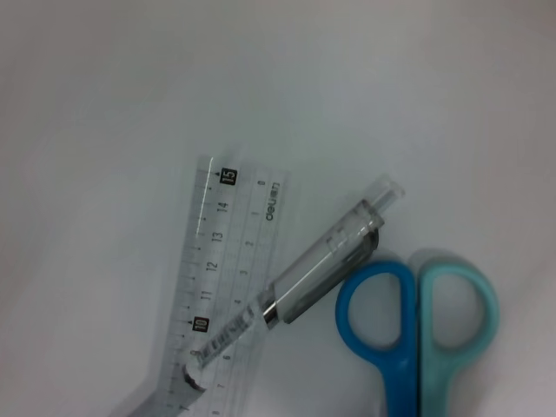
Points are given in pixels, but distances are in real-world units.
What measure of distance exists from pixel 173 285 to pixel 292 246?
0.044m

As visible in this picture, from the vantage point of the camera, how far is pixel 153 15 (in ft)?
0.600

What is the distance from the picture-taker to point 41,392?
0.191 metres

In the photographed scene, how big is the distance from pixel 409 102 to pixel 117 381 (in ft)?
0.459

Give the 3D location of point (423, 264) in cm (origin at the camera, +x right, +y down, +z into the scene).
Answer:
(4.7, 1.8, 17.7)

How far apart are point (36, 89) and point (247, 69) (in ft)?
0.247

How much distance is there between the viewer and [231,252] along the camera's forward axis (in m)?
0.176

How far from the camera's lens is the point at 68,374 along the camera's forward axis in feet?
0.622

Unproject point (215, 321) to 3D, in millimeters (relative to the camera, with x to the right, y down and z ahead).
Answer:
(-23, 38, 178)

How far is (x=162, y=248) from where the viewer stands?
185 mm

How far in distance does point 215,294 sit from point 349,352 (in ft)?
0.164

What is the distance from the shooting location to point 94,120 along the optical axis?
0.186 m

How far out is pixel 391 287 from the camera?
177 millimetres

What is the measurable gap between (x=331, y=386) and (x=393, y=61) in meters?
0.112

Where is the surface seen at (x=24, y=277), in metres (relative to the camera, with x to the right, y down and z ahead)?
(-0.093, 0.024, 0.190)

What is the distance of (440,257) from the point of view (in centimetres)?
17.7

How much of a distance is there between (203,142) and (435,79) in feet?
0.265

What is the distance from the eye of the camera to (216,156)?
0.182 m
